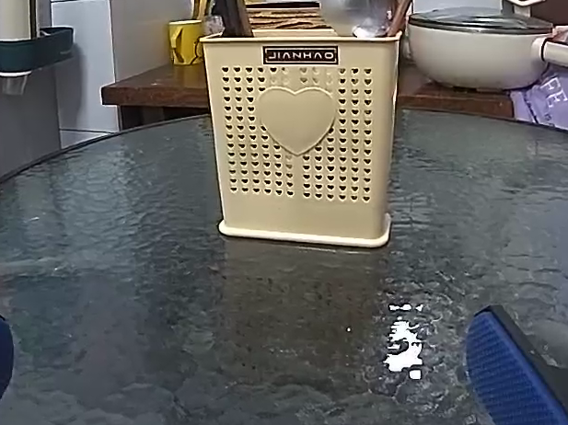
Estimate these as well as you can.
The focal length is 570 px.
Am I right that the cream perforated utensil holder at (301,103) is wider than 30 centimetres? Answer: Nope.
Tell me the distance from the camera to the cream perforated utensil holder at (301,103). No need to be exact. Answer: About 40 centimetres.
